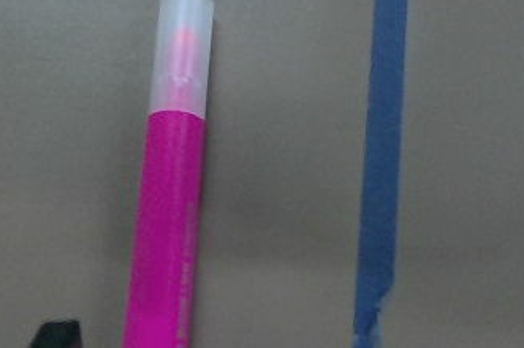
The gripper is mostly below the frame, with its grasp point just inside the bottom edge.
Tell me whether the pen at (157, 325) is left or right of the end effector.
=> Easy: left.
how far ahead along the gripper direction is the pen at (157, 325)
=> 0.7 inches along the approach axis.
